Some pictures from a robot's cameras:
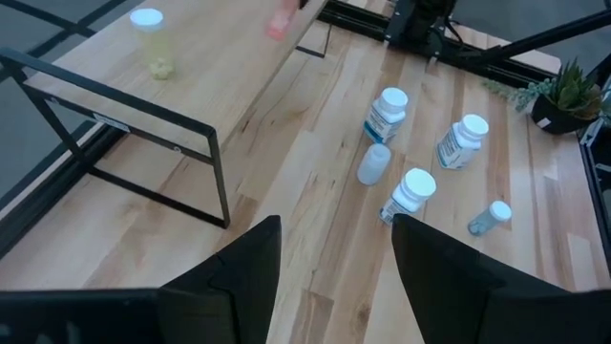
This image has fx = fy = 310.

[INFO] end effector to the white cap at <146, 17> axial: 205 mm
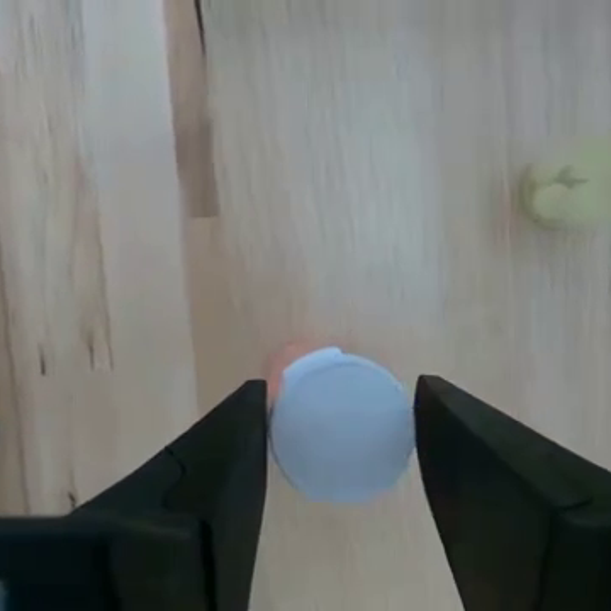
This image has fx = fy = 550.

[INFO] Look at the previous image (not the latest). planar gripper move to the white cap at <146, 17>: Left: 154 mm, up: 94 mm
